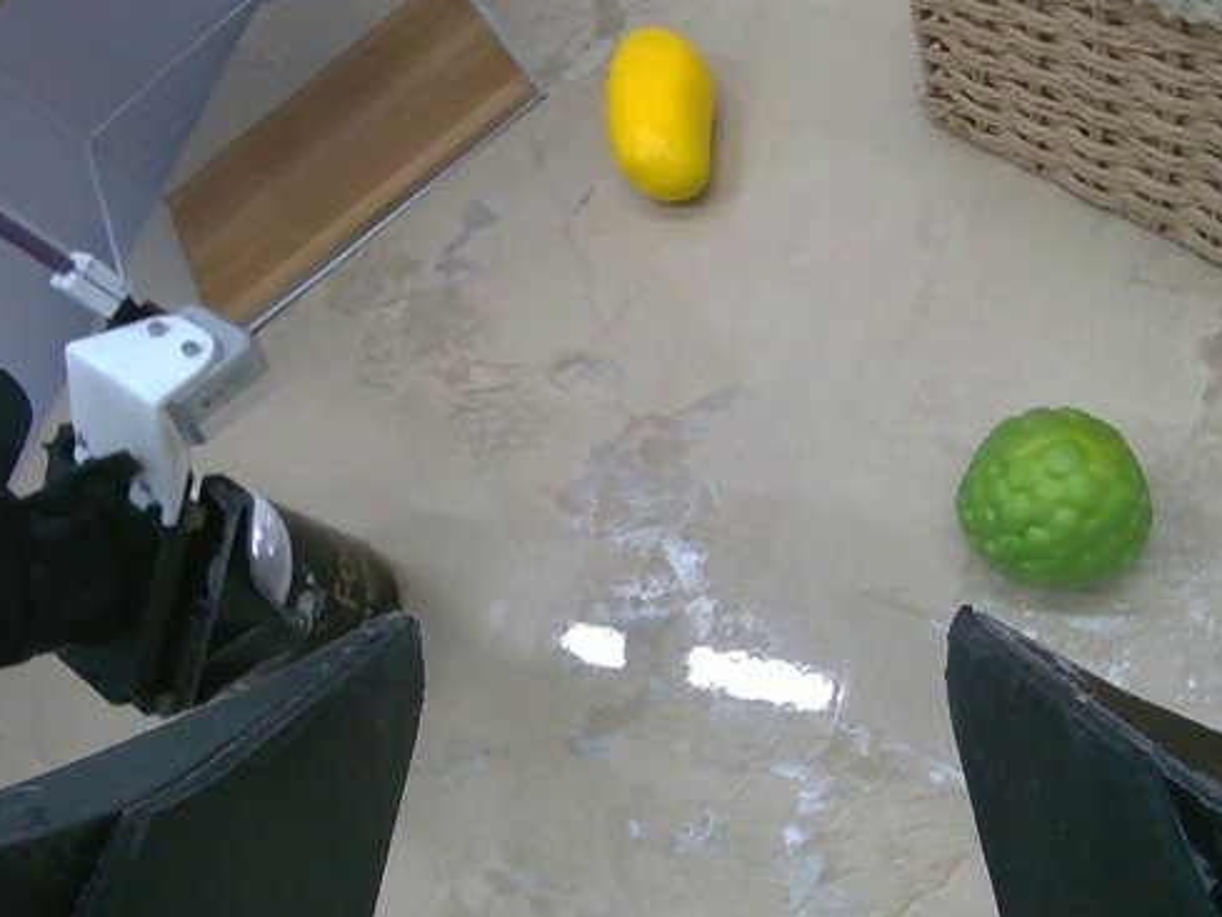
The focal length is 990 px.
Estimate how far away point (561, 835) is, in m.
0.47
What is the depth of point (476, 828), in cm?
48.4
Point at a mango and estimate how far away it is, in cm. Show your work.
Pixel: (660, 81)
Endpoints: (653, 198), (666, 31)
Apparent span = sqrt((666 - 653)^2 + (198 - 31)^2) = 168 px
Physical span ≈ 10.2 cm
Distance = focal length * physical span / apparent span = 990 * 10.2 / 168 = 60.1 cm
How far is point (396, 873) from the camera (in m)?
0.49
